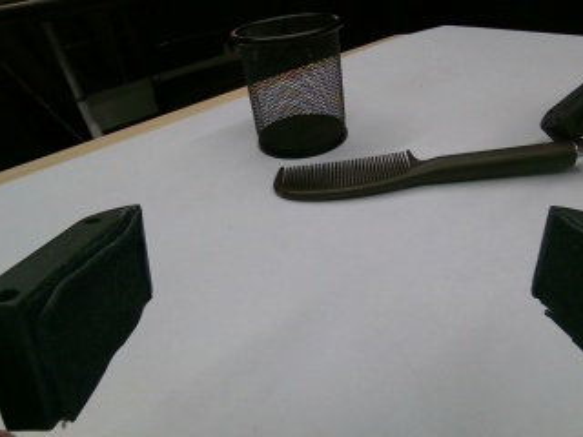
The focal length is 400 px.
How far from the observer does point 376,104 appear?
0.419 metres

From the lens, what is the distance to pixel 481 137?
0.328 meters

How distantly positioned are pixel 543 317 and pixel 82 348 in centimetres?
19.1

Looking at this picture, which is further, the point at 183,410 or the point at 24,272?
the point at 183,410

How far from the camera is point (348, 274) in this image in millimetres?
221

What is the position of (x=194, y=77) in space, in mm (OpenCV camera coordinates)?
(-340, -497, 1409)

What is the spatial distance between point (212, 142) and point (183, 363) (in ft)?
0.824

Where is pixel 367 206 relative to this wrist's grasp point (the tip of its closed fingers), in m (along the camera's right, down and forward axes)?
(0.036, -0.010, 0.160)

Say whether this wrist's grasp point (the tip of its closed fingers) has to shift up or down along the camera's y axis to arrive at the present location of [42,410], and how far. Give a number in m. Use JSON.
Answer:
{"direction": "down", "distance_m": 0.028}

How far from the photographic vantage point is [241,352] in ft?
0.622

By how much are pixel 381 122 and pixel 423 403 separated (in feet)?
0.925

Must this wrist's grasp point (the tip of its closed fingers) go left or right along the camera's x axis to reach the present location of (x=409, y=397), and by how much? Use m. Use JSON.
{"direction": "right", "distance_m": 0.032}

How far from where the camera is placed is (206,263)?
246mm

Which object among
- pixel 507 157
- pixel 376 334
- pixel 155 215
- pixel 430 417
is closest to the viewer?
pixel 430 417

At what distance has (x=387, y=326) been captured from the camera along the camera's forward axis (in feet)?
0.617

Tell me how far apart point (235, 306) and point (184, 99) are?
3.737 feet

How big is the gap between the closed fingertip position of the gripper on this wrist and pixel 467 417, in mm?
99

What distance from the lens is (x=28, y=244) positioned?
29.1 cm

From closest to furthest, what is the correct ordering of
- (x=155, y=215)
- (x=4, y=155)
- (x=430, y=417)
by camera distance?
1. (x=430, y=417)
2. (x=155, y=215)
3. (x=4, y=155)

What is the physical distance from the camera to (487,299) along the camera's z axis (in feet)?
0.630

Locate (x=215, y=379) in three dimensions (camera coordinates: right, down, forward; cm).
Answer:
(-3.4, 7.3, 18.0)

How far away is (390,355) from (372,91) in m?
0.349

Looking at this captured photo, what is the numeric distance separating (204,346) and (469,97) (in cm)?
36.0

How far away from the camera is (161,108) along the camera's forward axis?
4.099 feet

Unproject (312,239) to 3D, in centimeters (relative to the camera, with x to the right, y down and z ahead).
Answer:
(1.4, 1.3, 25.1)

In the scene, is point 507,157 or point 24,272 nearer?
point 24,272

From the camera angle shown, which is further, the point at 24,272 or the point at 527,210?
the point at 527,210
